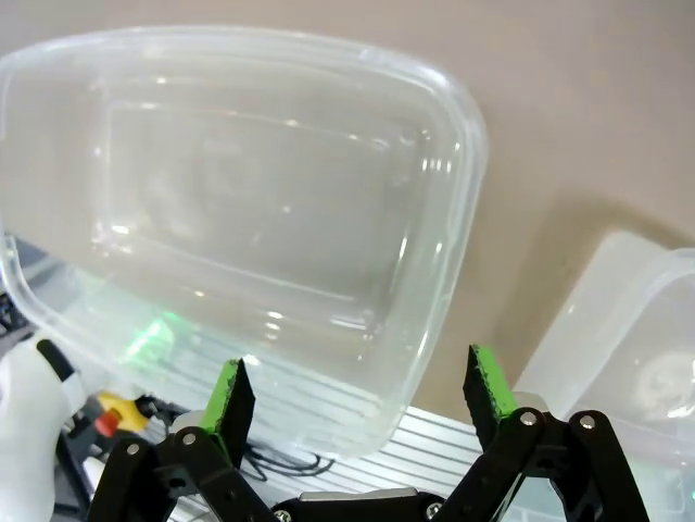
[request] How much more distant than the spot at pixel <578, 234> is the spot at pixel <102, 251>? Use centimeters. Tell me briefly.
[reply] Depth difference is 10.4 cm.
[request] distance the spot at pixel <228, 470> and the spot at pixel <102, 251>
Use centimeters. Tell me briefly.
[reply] Approximately 32.4 cm.
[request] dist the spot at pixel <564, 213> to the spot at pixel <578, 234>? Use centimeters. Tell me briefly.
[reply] Straight line: 1.7 cm.
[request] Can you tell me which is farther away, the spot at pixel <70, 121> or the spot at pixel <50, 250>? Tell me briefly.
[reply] The spot at pixel <50, 250>, I'd say.
